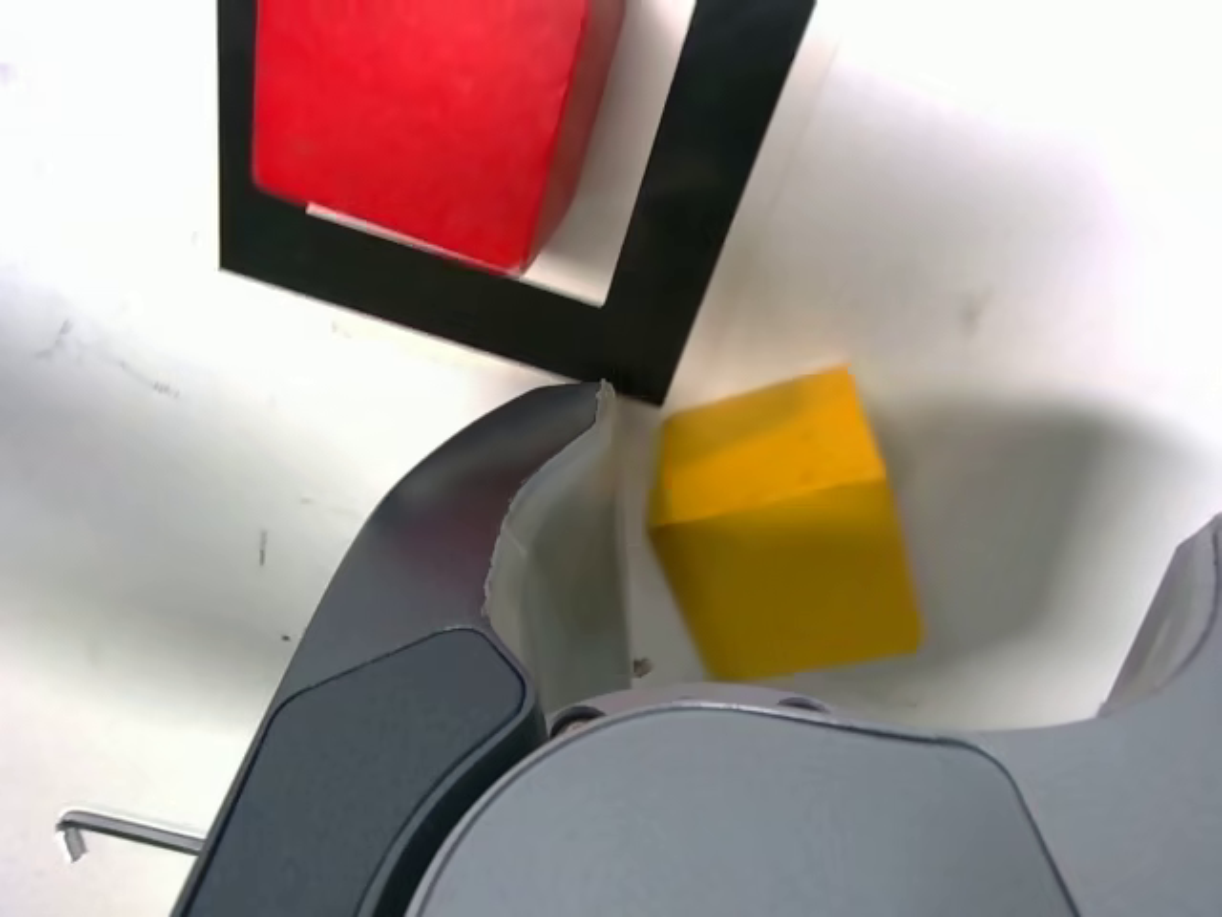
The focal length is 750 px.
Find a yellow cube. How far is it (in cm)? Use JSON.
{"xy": [783, 526], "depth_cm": 12.4}
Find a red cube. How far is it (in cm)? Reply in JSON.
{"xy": [422, 115], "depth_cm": 9.5}
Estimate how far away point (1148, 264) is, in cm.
13.0
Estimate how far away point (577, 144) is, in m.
0.115
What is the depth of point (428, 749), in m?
0.065
